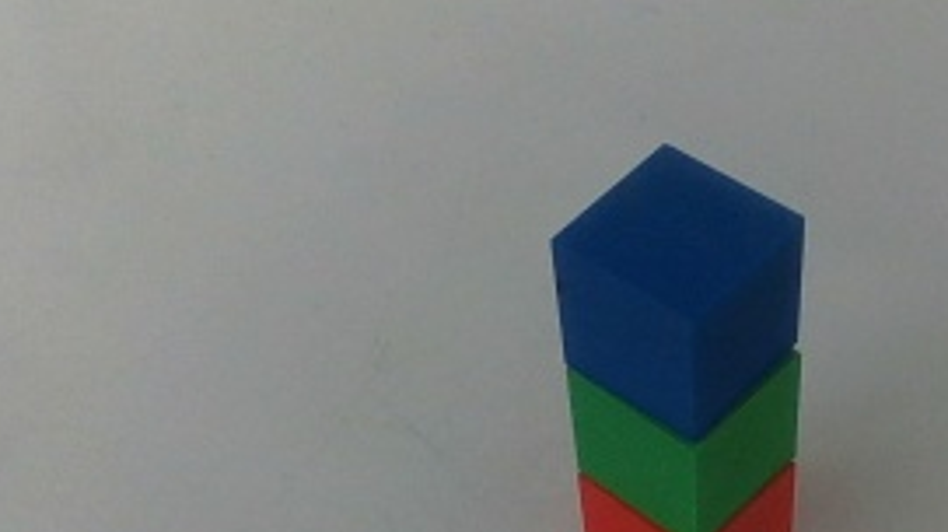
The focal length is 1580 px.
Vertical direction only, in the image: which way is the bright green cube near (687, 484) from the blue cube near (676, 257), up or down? Down
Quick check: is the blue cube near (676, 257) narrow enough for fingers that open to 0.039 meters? No
